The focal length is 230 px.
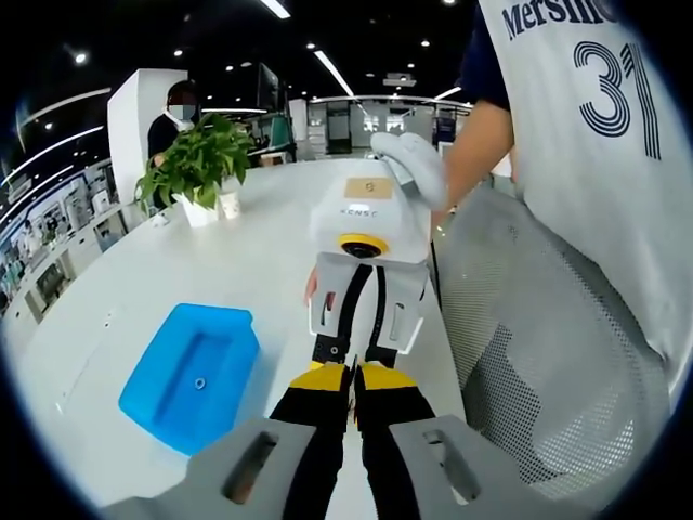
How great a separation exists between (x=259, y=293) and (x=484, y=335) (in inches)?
12.61

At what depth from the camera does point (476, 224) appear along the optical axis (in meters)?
0.29

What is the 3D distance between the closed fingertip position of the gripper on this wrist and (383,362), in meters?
0.04

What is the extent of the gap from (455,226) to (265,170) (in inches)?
57.12

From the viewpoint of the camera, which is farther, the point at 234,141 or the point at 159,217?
the point at 159,217

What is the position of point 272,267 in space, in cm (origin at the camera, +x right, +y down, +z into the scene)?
(-14.0, 0.9, 39.4)

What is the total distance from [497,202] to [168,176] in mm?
750

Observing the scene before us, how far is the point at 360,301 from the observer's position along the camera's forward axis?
31.4cm

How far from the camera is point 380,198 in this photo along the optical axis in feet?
0.36

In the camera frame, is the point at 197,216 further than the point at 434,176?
Yes

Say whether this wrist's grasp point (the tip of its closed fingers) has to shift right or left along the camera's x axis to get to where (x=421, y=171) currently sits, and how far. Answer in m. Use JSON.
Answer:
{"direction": "right", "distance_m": 0.035}

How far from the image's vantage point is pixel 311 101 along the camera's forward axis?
16.033 feet

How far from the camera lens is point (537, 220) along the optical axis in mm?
199

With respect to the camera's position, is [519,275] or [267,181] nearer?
[519,275]

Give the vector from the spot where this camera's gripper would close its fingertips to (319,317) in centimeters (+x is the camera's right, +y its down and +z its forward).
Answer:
(-2.7, -1.6, 5.4)

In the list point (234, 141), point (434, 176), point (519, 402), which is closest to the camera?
point (434, 176)

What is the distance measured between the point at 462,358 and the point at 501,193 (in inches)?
8.79

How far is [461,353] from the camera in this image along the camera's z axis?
0.779 feet

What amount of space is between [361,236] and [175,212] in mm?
1061

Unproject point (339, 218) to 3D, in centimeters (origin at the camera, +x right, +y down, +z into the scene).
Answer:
(-0.6, -2.2, 11.4)

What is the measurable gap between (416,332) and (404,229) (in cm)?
7.9

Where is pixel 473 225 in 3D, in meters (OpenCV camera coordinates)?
(0.180, -0.053, 0.298)

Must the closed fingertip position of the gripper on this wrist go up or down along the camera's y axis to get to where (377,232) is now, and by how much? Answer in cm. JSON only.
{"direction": "up", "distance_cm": 7.3}

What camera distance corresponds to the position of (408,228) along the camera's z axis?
0.12 m

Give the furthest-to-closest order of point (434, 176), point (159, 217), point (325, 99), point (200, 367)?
1. point (325, 99)
2. point (159, 217)
3. point (200, 367)
4. point (434, 176)

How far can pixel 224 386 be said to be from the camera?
161mm

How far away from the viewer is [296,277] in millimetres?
365
